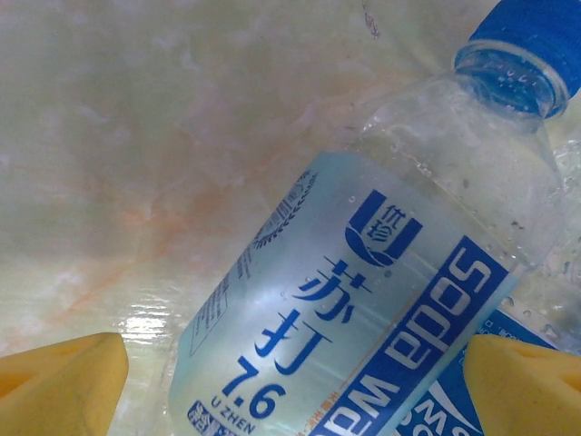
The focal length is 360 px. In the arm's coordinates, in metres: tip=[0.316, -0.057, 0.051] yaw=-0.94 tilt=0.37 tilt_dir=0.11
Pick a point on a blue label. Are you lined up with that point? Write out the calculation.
Blue label: pixel (368, 391)
Going straight down, the gripper lands at: (294, 329)
Gap right in the image ≈ 0.015 m
Gap up in the image ≈ -0.008 m
Image right, in the arm's axes = (cos(yaw), sin(yaw)) = (cos(-0.94), sin(-0.94)) = (0.590, -0.808)
Image up, in the arm's axes = (-sin(yaw), cos(yaw)) = (0.808, 0.590)
Move = gap right * image right + gap up * image up = 0.015 * (0.590, -0.808) + (-0.008) * (0.808, 0.590) = (0.002, -0.017) m
New position = tip + move = (0.316, -0.057) + (0.002, -0.017) = (0.318, -0.074) m
Distance to move = sqrt(0.002^2 + (-0.017)^2) = 0.017 m
Lined up (within 0.02 m)? 0.017 < 0.02, so yes
